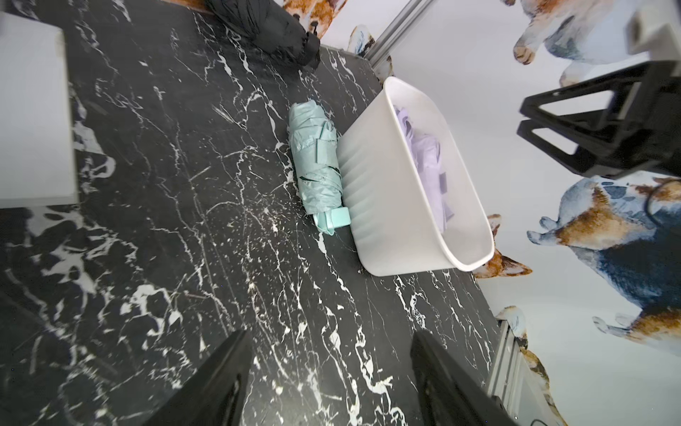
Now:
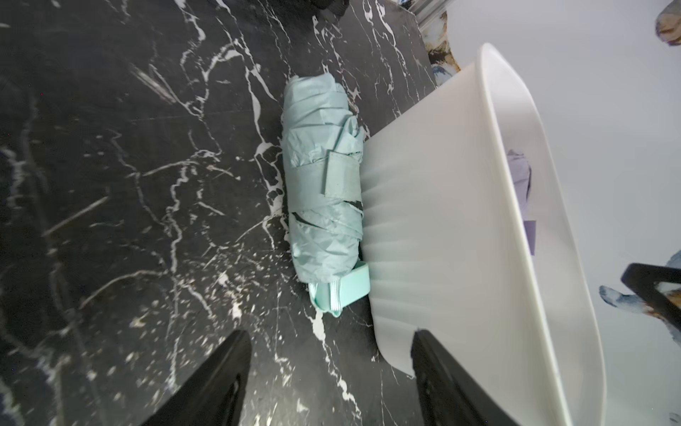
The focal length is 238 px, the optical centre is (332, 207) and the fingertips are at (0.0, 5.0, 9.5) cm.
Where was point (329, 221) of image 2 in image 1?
[321, 177]
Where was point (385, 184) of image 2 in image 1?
[351, 159]
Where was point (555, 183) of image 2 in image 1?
[455, 149]
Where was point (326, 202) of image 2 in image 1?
[318, 167]
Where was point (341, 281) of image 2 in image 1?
[331, 211]
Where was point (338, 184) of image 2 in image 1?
[324, 156]
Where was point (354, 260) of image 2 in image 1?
[338, 202]
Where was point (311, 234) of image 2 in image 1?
[312, 186]
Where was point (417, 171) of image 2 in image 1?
[365, 146]
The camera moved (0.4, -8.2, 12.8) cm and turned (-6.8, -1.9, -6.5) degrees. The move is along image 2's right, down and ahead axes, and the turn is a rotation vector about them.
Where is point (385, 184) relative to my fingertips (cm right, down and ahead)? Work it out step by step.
In image 1: (351, 159)
Lens distortion: small
Corrected for the turn = (351, 159) rotated by (6.8, 1.9, 6.5) degrees = (367, 132)
Disparity in y = 132 - 184 = -52 px
Pixels from centre = 132 - 207 = -75 px
Depth = (focal length * move down - pixels from centre * move ahead) / disparity = (238 * (-8.2) - (-75) * 12.8) / (-52) = (-1951.6 - (-960)) / (-52) = -991.6 / (-52) = 19.1 cm
Right of the camera = (x - centre x) * depth / focal length = (385 - 332) * 19.1 / 238 = 4.3 cm
Down from the camera = (y - centre y) * depth / focal length = (184 - 207) * 19.1 / 238 = -1.8 cm
From the fingertips = (right, down, depth) - fingertips = (4.3, -1.8, 19.1) - (0.0, 5.0, 9.5) = (4.3, -6.8, 9.6) cm
If I closed now, would that point be between the fingertips? no
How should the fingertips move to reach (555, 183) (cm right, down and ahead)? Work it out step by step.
In image 1: (455, 149)
Lens distortion: small
Corrected for the turn = (455, 149) rotated by (6.8, 1.9, 6.5) degrees = (477, 132)
Disparity in x = 477 - 555 = -78 px
Pixels from centre = 477 - 332 = 145 px
Depth = (focal length * move right - pixels from centre * move ahead) / disparity = (238 * 0.4 - 145 * 12.8) / (-78) = (95.2 - 1856) / (-78) = -1760.8 / (-78) = 22.6 cm
Right of the camera = (x - centre x) * depth / focal length = (555 - 332) * 22.6 / 238 = 21.2 cm
Down from the camera = (y - centre y) * depth / focal length = (183 - 207) * 22.6 / 238 = -2.3 cm
From the fingertips = (right, down, depth) - fingertips = (21.2, -2.3, 22.6) - (0.0, 5.0, 9.5) = (21.2, -7.3, 13.1) cm
If I closed now, would that point be between the fingertips? no
